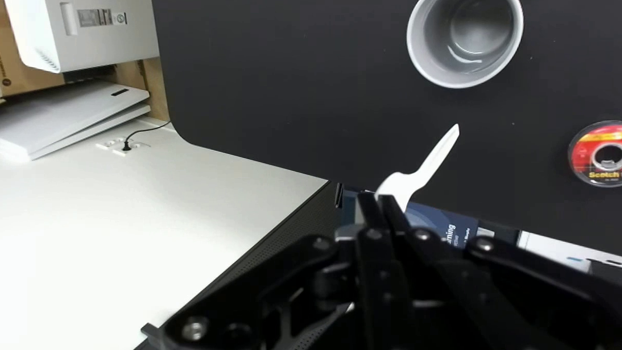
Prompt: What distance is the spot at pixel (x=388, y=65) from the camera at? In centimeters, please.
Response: 46.4 centimeters

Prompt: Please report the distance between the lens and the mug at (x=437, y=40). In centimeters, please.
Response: 36.8 centimeters

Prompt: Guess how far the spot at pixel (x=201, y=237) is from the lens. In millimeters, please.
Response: 1159 millimeters

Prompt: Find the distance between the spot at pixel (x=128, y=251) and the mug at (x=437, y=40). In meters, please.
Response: 1.035 meters

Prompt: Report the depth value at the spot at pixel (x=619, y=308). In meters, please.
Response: 0.093 meters

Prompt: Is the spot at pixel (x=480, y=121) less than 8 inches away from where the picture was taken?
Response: nope

